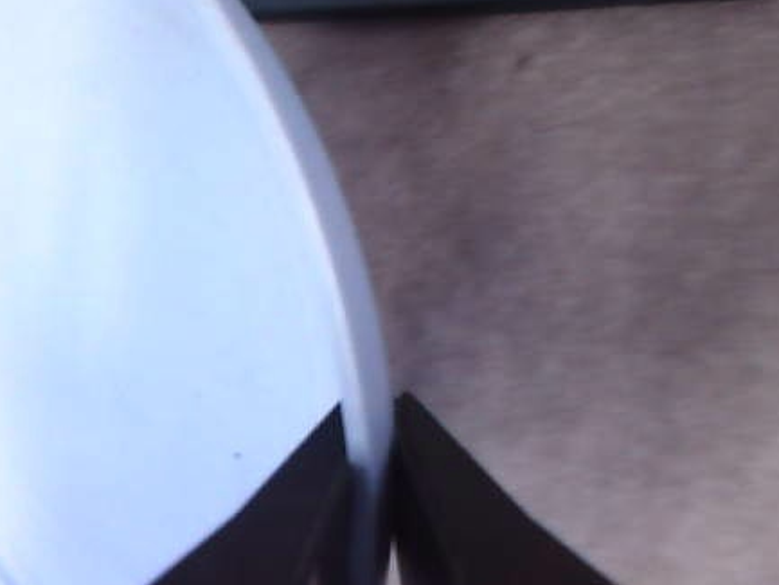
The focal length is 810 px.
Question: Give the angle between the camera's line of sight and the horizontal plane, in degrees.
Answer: 58°

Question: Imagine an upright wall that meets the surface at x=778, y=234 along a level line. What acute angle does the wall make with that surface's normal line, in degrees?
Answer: 0°

